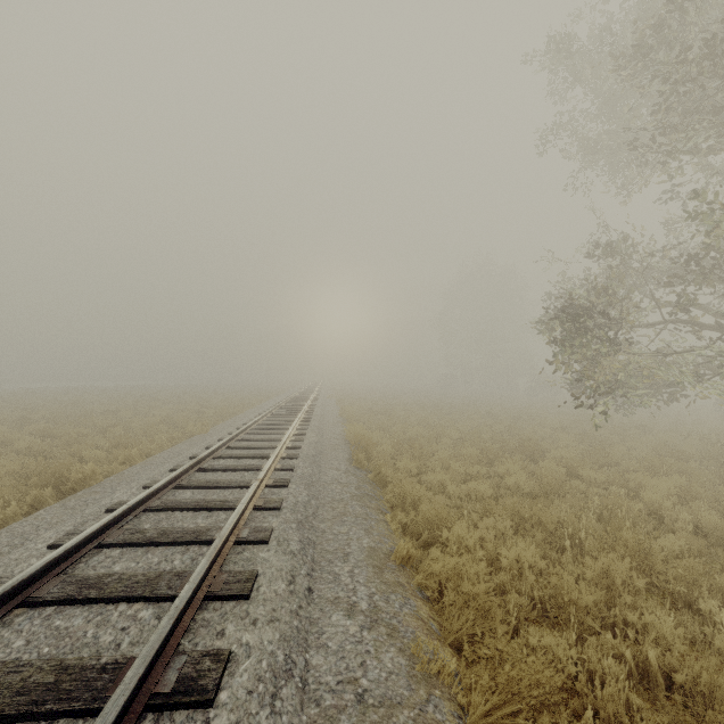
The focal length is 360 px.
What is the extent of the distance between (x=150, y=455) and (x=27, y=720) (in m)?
9.42

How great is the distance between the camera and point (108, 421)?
47.8 feet

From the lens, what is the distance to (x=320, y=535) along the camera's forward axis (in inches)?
199

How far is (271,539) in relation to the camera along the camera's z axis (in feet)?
15.1

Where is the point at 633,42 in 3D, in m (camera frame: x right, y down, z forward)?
(9.22, -10.85, 12.39)

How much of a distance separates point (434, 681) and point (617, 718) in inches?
54.2

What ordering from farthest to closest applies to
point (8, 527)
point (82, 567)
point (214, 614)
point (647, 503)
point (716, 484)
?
point (716, 484) > point (647, 503) > point (8, 527) > point (82, 567) > point (214, 614)

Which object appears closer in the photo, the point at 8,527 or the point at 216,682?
the point at 216,682

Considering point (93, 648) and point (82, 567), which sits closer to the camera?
point (93, 648)

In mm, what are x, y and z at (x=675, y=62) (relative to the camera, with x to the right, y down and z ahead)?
(6505, -6218, 7566)

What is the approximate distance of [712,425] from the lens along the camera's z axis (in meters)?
18.3

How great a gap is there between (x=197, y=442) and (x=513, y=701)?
1064 centimetres

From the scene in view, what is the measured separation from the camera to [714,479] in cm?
899

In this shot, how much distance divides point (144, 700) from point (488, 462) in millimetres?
9645

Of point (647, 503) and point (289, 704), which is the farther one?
point (647, 503)

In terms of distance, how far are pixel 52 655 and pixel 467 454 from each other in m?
9.67

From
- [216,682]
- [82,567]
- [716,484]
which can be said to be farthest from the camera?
[716,484]

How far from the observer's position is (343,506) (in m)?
6.21

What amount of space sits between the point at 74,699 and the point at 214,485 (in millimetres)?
4288

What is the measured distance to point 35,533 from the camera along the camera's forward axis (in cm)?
493

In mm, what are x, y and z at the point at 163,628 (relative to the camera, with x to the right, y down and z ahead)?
(-1444, 1941, 2645)

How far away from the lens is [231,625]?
3029 mm
